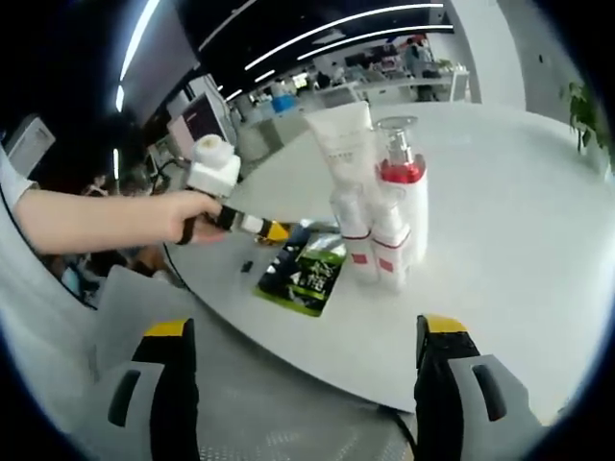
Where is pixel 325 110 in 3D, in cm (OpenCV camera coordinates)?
(1.8, -10.5, 15.5)

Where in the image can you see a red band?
(404, 173)

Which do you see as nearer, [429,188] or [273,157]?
[429,188]

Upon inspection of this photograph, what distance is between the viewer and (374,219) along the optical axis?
0.520 feet

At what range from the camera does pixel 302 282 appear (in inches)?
10.55

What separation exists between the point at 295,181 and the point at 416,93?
10.983 ft

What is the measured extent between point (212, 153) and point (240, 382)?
0.933 ft

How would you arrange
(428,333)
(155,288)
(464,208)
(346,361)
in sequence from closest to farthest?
(428,333) → (346,361) → (464,208) → (155,288)

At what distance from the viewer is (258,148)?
3342 millimetres

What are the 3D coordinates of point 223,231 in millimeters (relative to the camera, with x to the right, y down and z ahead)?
(-123, 1, 293)

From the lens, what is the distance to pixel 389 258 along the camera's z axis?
168 millimetres

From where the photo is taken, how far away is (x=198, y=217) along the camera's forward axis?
266mm

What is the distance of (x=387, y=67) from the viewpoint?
2893 millimetres

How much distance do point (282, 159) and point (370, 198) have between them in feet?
2.132

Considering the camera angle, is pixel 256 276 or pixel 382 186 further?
pixel 256 276

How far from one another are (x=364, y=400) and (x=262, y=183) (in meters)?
0.605

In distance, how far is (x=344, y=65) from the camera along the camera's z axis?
3206 mm

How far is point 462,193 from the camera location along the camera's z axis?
0.264 meters

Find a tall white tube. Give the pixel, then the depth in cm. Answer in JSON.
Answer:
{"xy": [343, 144], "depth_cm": 16.8}
